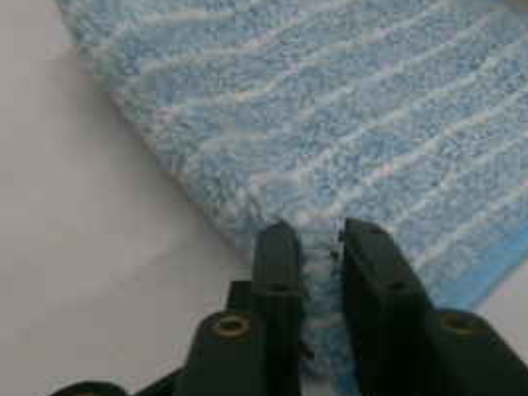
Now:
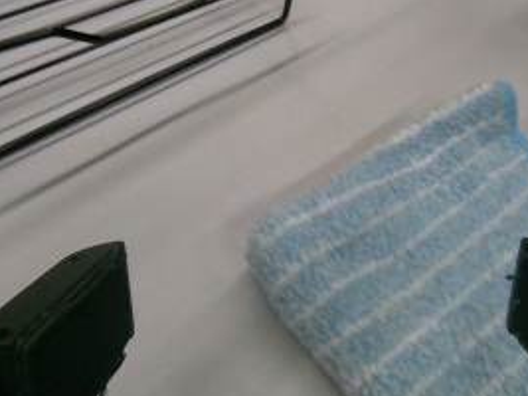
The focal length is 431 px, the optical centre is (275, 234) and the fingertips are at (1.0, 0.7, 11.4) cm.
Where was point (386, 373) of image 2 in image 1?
[191, 114]
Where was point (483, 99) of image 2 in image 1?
out of view
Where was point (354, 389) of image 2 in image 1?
[154, 135]
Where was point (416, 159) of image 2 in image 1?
out of view
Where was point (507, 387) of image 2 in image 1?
[338, 157]
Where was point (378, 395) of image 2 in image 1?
[177, 137]
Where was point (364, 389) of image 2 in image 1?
[165, 133]
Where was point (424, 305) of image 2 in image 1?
[258, 67]
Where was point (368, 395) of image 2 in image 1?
[168, 139]
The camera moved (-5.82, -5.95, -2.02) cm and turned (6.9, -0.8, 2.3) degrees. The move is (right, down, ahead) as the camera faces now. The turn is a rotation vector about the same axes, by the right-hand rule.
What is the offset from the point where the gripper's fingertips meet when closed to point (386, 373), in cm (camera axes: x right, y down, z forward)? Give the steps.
Match in image 1: (191, 114)
Lens distortion: small
With the camera's turn undone = (191, 114) rotated by (-6.9, 0.8, -2.3) degrees = (196, 172)
Shift in y = 172 - 373 = -201 px
Pixels from centre = 172 - 234 = -62 px
Depth = (focal length × move down - pixels from centre × move ahead) / shift = (431 × (-5.95) - (-62) × (-2.02)) / (-201) = (-2564.45 - 125.24) / (-201) = -2689.69 / (-201) = 13.4 cm
Right of the camera = (x - centre x) × depth / focal length = (386 - 275) × 13.4 / 431 = 3.5 cm
Down from the camera = (y - centre y) × depth / focal length = (373 - 234) × 13.4 / 431 = 4.3 cm
From the fingertips = (right, down, depth) - fingertips = (3.5, 4.3, 13.4) - (1.0, 0.7, 11.4) = (2.5, 3.6, 2.0) cm
Between the fingers? no
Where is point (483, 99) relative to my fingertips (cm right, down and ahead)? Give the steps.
Match in image 1: out of view, so can't triangulate
Depth by eye ≈ 19.4 cm
Right of the camera = (x - centre x) × depth / focal length = (483 - 275) × 19.4 / 431 = 9.4 cm
Down from the camera = (y - centre y) × depth / focal length = (99 - 234) × 19.4 / 431 = -6.1 cm
From the fingertips = (right, down, depth) - fingertips = (9.4, -6.1, 19.4) - (1.0, 0.7, 11.4) = (8.4, -6.8, 8.0) cm
Between the fingers? no
